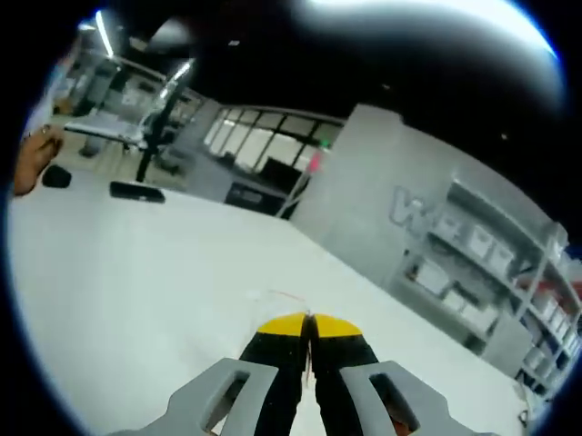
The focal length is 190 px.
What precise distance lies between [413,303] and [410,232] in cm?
89.3

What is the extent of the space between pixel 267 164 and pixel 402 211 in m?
2.73

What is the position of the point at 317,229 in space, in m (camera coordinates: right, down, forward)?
(0.205, 0.056, 2.671)

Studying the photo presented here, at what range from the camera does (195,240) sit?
37.4cm

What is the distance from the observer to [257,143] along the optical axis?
4418 mm

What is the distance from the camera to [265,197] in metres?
2.47

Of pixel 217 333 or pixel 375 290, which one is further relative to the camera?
pixel 375 290

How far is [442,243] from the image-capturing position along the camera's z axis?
1881 mm

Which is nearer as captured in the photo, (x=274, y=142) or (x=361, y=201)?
(x=361, y=201)

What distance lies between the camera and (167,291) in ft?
0.68

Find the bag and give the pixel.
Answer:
(284, 303)

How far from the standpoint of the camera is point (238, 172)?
2.31 m

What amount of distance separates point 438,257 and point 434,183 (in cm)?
95.0

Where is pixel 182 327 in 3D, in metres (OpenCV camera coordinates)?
(-0.145, 0.123, 0.174)

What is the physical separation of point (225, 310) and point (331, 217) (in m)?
2.42

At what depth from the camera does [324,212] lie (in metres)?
2.65

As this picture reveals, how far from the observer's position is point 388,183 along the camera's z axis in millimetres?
2324

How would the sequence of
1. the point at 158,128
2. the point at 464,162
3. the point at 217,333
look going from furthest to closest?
the point at 464,162
the point at 158,128
the point at 217,333
